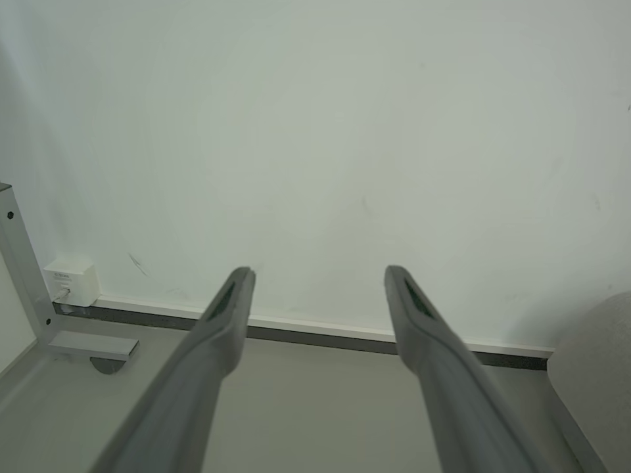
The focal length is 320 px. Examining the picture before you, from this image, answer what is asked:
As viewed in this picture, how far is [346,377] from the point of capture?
2.234 ft

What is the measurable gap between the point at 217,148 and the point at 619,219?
762 mm

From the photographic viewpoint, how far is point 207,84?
524 millimetres

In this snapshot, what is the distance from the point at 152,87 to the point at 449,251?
2.014 ft

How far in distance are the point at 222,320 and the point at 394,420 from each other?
63.8cm

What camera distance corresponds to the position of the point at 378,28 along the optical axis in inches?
19.05

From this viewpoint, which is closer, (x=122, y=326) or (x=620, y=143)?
(x=620, y=143)

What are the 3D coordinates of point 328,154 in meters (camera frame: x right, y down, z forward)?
(0.022, -0.142, 0.564)

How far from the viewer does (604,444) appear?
0.47m

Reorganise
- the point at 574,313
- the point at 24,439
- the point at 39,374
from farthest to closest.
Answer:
1. the point at 574,313
2. the point at 39,374
3. the point at 24,439

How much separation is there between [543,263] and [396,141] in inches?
15.74

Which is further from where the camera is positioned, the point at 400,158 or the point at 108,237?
the point at 108,237

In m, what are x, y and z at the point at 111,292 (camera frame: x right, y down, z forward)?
(-0.465, 0.128, 0.704)

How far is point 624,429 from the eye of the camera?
43.7cm

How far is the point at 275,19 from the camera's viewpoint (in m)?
0.48

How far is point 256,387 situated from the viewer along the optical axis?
633mm

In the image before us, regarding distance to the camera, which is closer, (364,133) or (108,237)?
(364,133)

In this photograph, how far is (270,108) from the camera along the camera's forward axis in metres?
0.54

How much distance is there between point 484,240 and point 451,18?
38.5 centimetres

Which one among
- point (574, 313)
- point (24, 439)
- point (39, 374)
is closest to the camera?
point (24, 439)

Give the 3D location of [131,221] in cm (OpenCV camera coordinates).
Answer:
(-36.9, -3.1, 62.9)

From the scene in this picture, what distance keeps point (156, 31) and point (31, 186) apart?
0.40 m

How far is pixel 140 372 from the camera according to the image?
62.3cm
